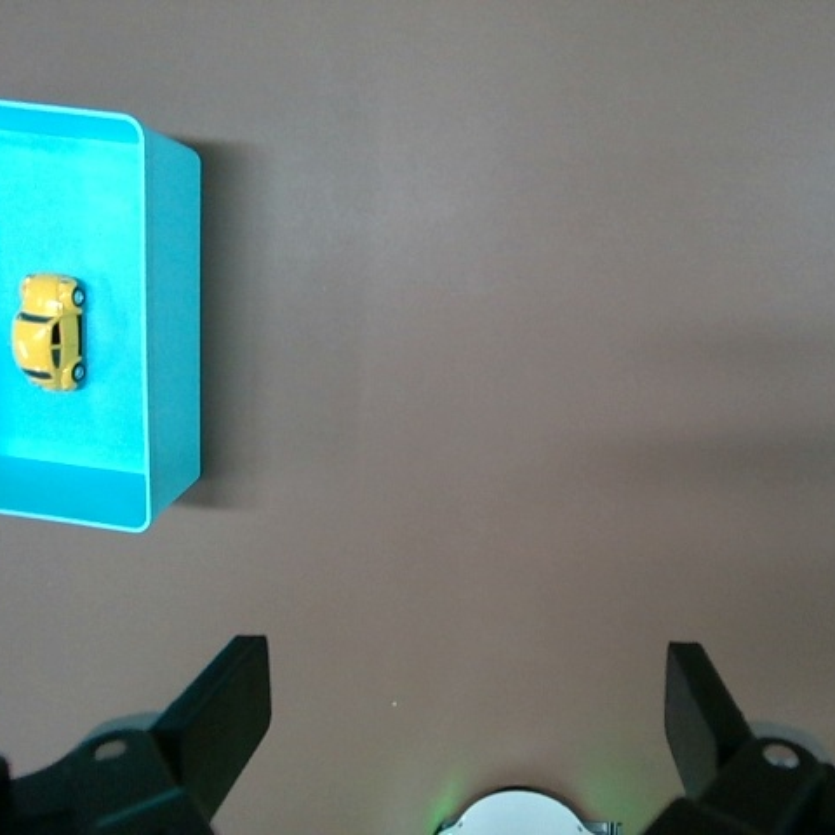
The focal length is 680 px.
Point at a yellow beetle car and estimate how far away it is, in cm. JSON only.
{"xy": [47, 329], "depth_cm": 58.0}
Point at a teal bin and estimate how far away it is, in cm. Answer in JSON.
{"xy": [82, 195], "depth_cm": 58.6}
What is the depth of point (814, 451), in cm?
60.4
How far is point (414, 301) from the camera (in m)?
0.593
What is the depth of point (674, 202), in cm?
56.0
